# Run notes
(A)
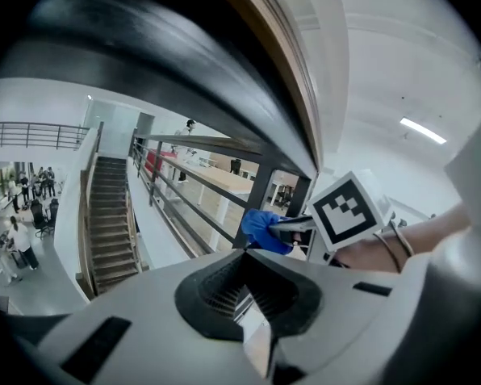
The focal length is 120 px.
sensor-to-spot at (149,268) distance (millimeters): 1980
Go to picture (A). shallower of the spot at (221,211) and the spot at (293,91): spot at (293,91)
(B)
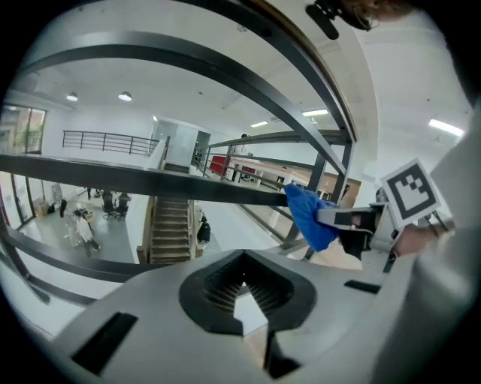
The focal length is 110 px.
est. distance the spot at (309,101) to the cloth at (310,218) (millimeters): 4443
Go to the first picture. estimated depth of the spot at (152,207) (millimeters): 1403
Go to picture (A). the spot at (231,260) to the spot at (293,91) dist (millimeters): 236
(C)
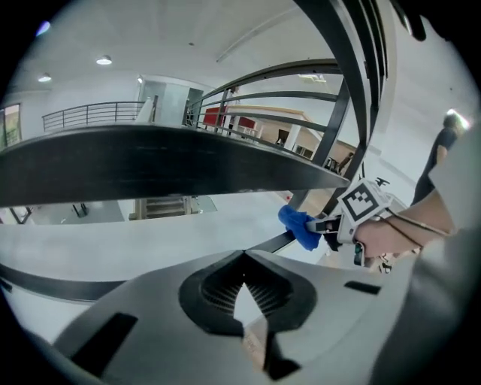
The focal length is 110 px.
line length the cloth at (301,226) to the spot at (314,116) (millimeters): 5020
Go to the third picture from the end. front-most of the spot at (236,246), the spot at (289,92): spot at (289,92)
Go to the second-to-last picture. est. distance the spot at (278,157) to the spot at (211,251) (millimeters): 5457
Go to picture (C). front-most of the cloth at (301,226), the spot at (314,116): cloth at (301,226)
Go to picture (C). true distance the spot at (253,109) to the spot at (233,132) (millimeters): 384
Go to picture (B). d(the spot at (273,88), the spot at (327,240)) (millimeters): 294
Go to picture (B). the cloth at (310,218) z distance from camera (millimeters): 202
